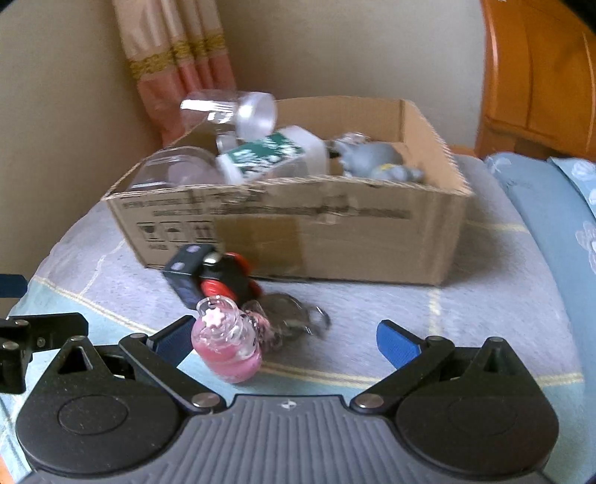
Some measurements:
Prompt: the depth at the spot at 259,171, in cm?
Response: The distance between the lens and the spot at 259,171 is 20.9 cm.

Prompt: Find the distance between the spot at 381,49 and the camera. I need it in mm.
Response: From the viewpoint of this photo, the spot at 381,49 is 599 mm away.

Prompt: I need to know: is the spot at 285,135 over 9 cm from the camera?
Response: yes

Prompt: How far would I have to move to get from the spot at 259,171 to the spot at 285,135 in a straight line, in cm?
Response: The distance from the spot at 259,171 to the spot at 285,135 is 5.4 cm.

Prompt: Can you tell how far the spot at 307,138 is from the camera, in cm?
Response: In this image, the depth of the spot at 307,138 is roughly 22.5 cm.

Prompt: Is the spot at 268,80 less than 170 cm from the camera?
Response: yes

